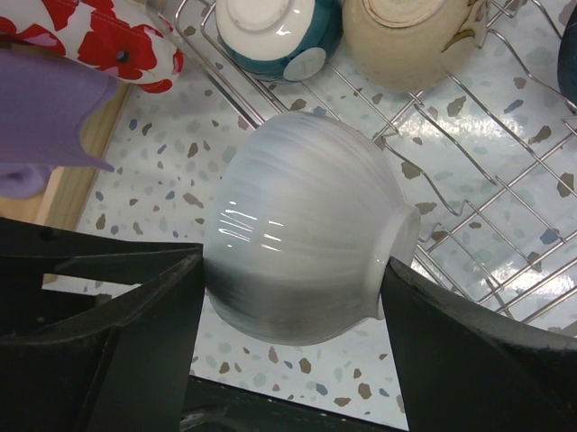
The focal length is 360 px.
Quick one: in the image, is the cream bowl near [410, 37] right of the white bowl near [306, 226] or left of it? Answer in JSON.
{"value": "right"}
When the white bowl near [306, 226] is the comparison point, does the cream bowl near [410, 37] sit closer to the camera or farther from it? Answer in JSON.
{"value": "farther"}
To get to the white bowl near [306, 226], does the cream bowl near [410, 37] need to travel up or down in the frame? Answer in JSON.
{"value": "down"}
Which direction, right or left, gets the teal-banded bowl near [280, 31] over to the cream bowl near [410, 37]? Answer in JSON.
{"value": "right"}
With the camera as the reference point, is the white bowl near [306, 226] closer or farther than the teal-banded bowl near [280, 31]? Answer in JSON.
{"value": "closer"}
